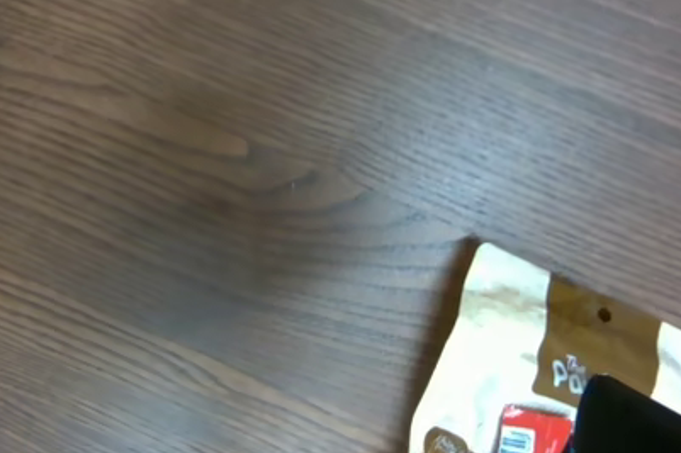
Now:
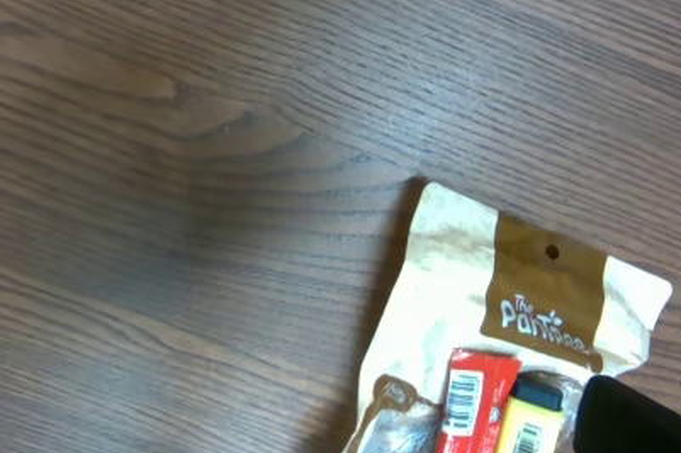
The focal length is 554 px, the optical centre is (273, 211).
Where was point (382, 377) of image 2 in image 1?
[433, 430]
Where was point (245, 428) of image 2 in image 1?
out of view
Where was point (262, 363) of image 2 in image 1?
[315, 409]
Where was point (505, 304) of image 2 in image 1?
[556, 364]
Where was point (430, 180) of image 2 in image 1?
[483, 240]
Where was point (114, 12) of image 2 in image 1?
[197, 78]
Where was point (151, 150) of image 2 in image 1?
[223, 202]
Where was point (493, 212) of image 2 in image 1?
[545, 274]
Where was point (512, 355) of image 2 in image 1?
[563, 415]
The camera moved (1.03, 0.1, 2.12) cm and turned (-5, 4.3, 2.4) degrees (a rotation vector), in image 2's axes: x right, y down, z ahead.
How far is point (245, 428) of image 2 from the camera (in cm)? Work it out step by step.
Same point in image 1: out of view, so can't triangulate
Depth by eye ≈ 31.2 cm
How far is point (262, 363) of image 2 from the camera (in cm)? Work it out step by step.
Same point in image 1: (315, 409)
Lens distortion: small
With the camera's turn undone = (315, 409) rotated by (5, -4.3, -2.4) degrees = (280, 354)
Shift in x = 280 − 262 = 18 px
Pixels from centre = 280 − 273 = 7 px
Depth = (focal length × move right − pixels from centre × move ahead) ÷ shift = (554 × 1.03 − 7 × 2.12) ÷ 18 = (570.62 − 14.84) ÷ 18 = 555.78 ÷ 18 = 30.9 cm
